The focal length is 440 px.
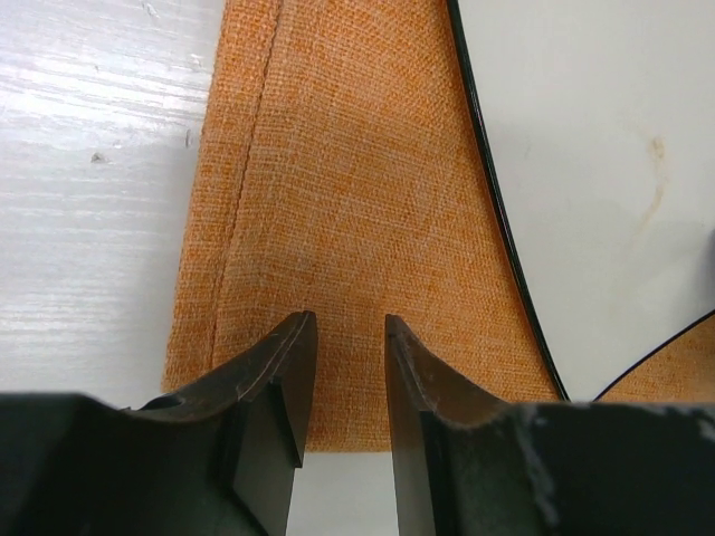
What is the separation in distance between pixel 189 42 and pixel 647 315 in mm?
233

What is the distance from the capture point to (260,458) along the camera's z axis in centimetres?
7.4

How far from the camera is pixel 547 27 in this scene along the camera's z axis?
164 millimetres

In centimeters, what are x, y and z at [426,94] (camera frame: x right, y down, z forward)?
(2.7, -6.6, 15.8)

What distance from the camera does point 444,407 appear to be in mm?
70

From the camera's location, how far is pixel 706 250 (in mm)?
214

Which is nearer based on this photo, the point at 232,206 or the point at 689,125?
the point at 232,206

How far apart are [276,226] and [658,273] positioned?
0.19 meters

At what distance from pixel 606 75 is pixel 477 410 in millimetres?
172

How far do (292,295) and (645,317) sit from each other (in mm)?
179

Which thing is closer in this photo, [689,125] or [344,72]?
[344,72]

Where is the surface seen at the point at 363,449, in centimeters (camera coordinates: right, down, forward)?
(0.4, 7.4, 18.1)

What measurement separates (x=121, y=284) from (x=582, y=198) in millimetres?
187

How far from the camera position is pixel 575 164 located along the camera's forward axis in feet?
0.59

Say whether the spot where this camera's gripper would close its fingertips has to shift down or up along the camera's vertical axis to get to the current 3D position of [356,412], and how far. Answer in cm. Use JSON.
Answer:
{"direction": "down", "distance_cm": 4.0}

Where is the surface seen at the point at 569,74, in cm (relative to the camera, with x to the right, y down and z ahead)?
(8.7, -8.0, 17.1)

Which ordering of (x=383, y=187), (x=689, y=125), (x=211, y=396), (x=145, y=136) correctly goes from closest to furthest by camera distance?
1. (x=211, y=396)
2. (x=145, y=136)
3. (x=383, y=187)
4. (x=689, y=125)

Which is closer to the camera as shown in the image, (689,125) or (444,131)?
(444,131)

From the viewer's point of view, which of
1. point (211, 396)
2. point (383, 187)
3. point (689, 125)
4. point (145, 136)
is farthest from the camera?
point (689, 125)

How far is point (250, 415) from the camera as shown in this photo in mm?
68

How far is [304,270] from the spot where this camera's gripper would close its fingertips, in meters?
0.02

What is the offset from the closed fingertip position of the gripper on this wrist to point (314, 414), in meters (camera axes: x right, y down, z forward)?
(-0.011, 0.039, 0.020)

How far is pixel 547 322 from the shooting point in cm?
19.6

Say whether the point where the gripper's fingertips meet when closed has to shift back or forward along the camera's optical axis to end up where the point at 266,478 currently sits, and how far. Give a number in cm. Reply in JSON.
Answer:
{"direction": "back", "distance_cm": 7.1}

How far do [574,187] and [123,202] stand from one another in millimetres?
176

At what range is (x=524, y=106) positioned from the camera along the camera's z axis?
168mm

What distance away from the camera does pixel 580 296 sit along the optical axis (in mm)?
198
